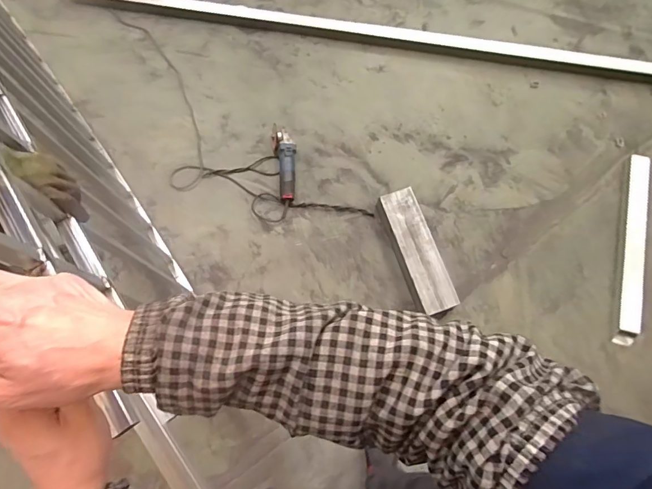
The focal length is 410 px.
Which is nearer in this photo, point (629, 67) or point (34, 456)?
point (34, 456)

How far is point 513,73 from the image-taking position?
1645mm

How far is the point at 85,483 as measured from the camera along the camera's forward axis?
0.999ft

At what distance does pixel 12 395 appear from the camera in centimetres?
25.0

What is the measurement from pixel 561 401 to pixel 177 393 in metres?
0.25

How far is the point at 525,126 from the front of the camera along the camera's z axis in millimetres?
1613

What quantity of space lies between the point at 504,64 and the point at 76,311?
177.3 centimetres

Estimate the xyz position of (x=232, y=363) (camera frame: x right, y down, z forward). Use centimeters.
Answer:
(-6.2, 7.8, 26.8)

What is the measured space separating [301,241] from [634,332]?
108.1 cm

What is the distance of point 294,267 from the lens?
1406 millimetres

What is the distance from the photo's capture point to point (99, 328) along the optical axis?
0.27 meters

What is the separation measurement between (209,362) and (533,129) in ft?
5.41

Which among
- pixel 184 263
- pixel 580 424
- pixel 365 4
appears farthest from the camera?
pixel 365 4

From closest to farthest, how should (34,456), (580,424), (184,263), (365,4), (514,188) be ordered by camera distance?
(580,424) → (34,456) → (184,263) → (514,188) → (365,4)

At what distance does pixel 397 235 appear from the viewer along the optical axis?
1372 mm

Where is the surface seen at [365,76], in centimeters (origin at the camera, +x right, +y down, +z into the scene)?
(14.8, -65.6, 162.4)

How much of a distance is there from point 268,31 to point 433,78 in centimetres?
67.9

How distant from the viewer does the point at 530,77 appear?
64.35 inches

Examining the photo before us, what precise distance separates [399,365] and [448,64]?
1.58 meters

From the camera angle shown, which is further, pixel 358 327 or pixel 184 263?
pixel 184 263

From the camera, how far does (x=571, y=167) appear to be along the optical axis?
5.083 feet

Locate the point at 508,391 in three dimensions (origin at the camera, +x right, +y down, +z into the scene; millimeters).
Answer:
(111, 90, 262)

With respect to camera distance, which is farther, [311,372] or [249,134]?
[249,134]
